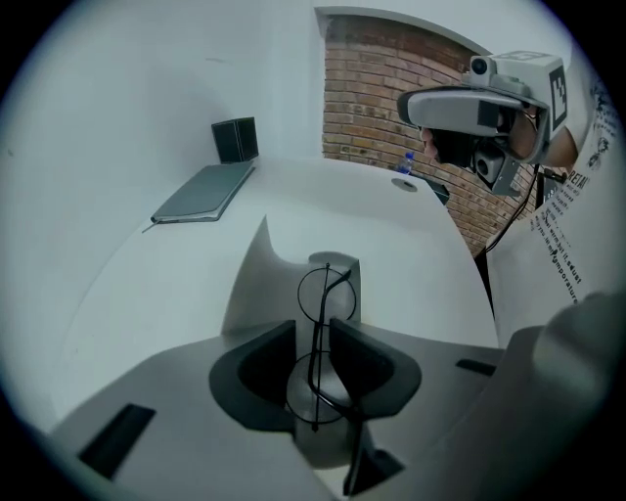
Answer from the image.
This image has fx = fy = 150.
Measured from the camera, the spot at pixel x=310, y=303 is 13.3 cm away.
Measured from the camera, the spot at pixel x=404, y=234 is 20.1 cm away.
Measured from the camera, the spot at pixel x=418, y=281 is 15.0 cm away.
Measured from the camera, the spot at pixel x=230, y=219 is 20.8 cm away.
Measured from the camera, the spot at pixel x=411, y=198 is 28.0 cm away.
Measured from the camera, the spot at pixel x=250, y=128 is 34.6 cm away.
